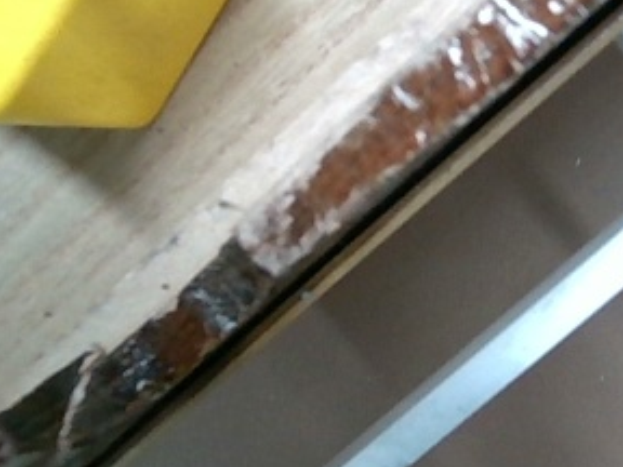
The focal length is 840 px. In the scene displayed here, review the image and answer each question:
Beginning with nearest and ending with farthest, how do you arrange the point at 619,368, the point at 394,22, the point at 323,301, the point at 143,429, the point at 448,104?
the point at 448,104 → the point at 143,429 → the point at 394,22 → the point at 619,368 → the point at 323,301

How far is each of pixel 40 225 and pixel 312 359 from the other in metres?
0.134

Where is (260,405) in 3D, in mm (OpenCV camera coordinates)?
(-17, 60, 303)

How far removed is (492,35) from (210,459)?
24.6 cm

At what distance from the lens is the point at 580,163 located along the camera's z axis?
0.267m

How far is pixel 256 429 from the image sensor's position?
0.305 meters

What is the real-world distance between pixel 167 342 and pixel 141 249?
7.1 centimetres

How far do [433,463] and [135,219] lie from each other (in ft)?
0.512

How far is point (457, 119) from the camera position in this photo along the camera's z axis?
0.097m

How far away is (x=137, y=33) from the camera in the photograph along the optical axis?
0.482 feet

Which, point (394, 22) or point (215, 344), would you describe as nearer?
point (215, 344)

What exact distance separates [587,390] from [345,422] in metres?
0.084

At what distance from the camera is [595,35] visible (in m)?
0.097

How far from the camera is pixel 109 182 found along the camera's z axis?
0.591 feet

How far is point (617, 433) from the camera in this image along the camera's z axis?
10.57 inches

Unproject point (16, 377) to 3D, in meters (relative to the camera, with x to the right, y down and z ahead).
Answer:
(-0.061, 0.030, 0.189)

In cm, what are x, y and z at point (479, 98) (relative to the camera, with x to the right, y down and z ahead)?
(2.0, -1.6, 9.6)

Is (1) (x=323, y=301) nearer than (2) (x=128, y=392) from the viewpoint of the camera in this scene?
No

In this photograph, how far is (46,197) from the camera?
0.184 meters

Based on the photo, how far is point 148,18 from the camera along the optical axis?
147 mm

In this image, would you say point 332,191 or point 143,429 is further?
point 143,429

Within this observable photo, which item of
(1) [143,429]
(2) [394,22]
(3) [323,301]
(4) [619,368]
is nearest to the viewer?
(1) [143,429]

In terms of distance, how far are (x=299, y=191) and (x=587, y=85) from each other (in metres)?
0.191
